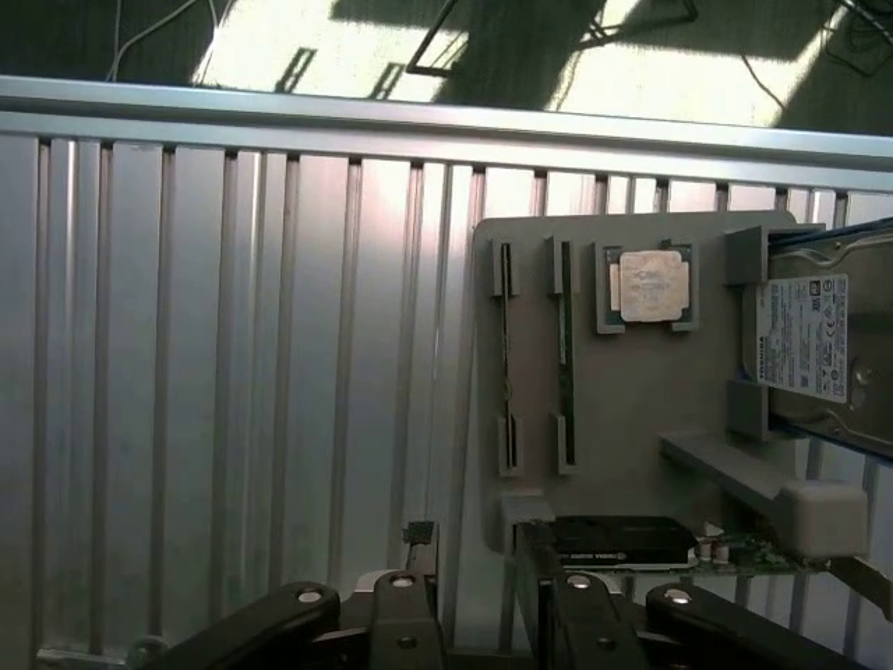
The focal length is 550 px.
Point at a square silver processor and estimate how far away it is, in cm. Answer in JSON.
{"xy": [649, 279], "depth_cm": 33.8}
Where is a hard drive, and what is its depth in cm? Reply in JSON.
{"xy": [816, 342], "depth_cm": 27.7}
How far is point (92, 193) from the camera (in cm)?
35.2
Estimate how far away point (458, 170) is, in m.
0.36
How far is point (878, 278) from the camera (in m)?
0.24
